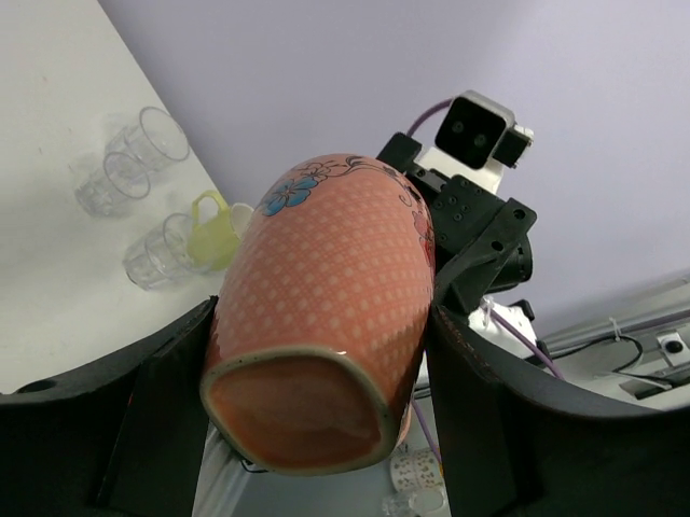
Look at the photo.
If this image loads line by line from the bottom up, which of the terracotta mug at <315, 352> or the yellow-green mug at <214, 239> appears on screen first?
the terracotta mug
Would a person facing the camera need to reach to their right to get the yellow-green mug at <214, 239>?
yes
